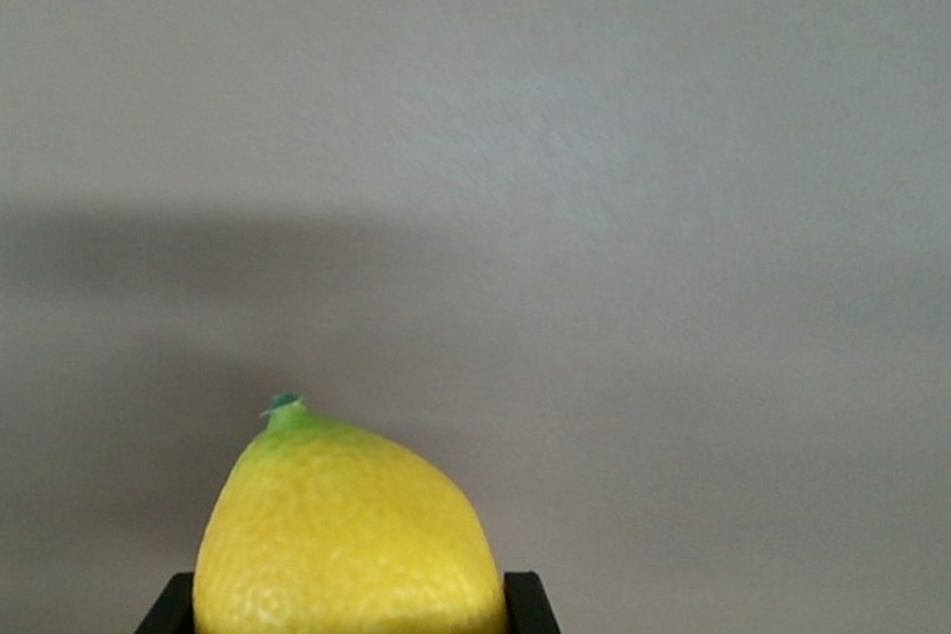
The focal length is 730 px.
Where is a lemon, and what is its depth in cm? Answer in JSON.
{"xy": [348, 595], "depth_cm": 12.0}
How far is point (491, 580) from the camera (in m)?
0.137
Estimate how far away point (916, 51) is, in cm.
25.6
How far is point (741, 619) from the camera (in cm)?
29.6
